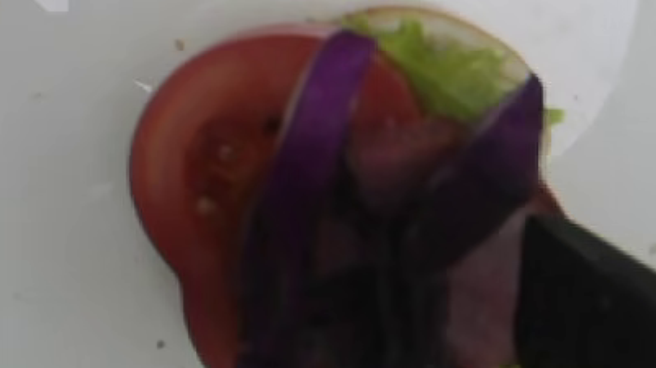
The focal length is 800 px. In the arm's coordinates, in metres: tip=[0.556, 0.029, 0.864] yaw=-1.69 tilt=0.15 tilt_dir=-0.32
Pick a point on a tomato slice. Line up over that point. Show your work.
Tomato slice: pixel (205, 161)
Where the gripper would land: (239, 220)
Offset right in the picture ≈ -0.006 m
Offset up in the picture ≈ 0.005 m
Picture right, in the arm's axes = (cos(yaw), sin(yaw)) = (cos(-1.69), sin(-1.69)) = (-0.119, -0.993)
Picture up, in the arm's axes = (-sin(yaw), cos(yaw)) = (0.993, -0.119)
Move = offset right × picture right + offset up × picture up = -0.006 × (-0.119, -0.993) + 0.005 × (0.993, -0.119) = (0.006, 0.005) m
New position = tip + move = (0.556, 0.029) + (0.006, 0.005) = (0.562, 0.034) m
Distance to move = √(0.006² + 0.005²) = 0.008 m
Lined up before the move (within 0.02 m)? 0.008 < 0.02, so yes
